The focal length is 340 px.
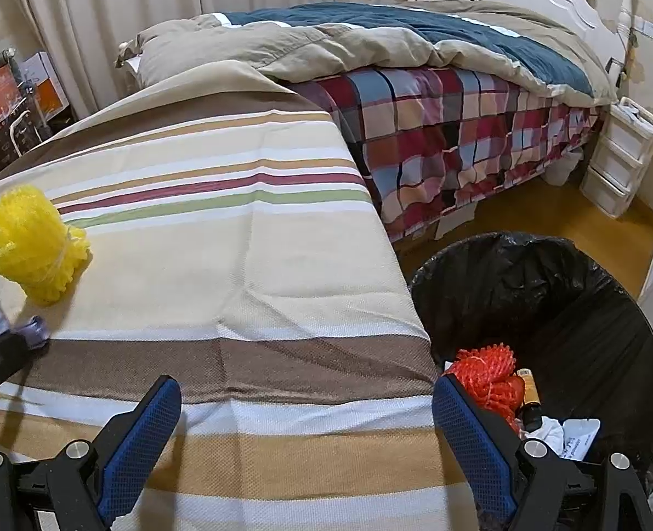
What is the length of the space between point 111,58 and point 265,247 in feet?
6.37

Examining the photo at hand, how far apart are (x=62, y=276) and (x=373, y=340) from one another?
0.16m

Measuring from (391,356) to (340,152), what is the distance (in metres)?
0.17

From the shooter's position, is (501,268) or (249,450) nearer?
(249,450)

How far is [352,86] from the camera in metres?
0.45

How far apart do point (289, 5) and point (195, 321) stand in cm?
233.9

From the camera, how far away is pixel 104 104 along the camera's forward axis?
142.8 cm

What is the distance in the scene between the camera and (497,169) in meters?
0.81

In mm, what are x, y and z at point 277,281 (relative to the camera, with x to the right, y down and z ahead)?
(-22, 7, 153)

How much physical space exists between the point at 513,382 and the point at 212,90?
1.310 ft

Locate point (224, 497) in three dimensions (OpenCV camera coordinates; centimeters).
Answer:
(-3.3, 7.6, 8.9)

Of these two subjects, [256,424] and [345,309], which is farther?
[345,309]

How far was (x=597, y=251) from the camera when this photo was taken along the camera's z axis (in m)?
1.08

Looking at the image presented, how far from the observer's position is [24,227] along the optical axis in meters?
0.11

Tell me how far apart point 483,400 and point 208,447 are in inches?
7.61

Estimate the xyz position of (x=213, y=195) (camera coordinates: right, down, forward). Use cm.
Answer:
(-7.1, -4.6, 20.4)

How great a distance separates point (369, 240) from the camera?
0.17 meters

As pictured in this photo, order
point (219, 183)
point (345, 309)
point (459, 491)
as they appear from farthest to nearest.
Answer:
point (219, 183)
point (345, 309)
point (459, 491)

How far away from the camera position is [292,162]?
0.746 feet

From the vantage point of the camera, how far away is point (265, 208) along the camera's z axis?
0.627ft

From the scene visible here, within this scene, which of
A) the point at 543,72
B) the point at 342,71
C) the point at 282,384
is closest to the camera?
the point at 282,384

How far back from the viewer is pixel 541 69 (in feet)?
2.23

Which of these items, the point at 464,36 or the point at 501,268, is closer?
the point at 501,268
